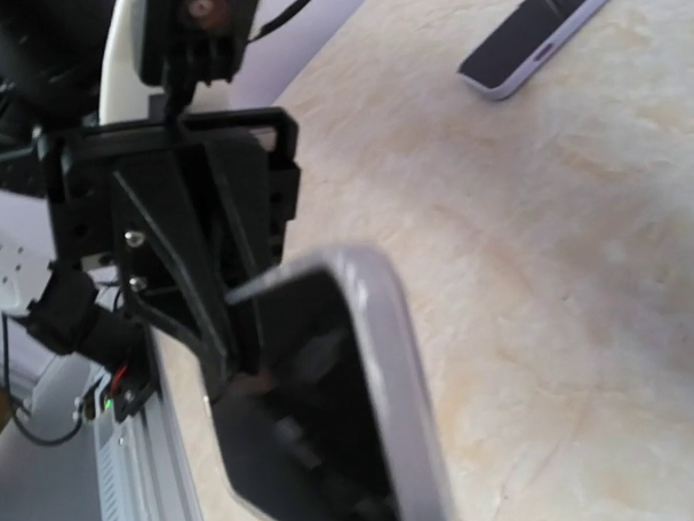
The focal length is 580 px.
Operator: Verify: the phone at (317, 410) has smaller depth from the camera than pixel (411, 299). Yes or no?
Robot: yes
Operator: For the log: distance between the phone at (317, 410) and pixel (617, 386)?
Robot: ~20.3 centimetres
Operator: Pick the nearer of pixel (122, 133) and pixel (437, 44).
Robot: pixel (122, 133)
Operator: Ranking pixel (509, 168) and pixel (277, 141) by distance from the camera, which comes out farther?
Robot: pixel (509, 168)
Operator: Please compare pixel (617, 386) and pixel (166, 456) and say which is nearer to the camera.
Robot: pixel (617, 386)
Operator: need distance pixel (411, 299) to pixel (509, 168)
Robot: ~11.6 centimetres
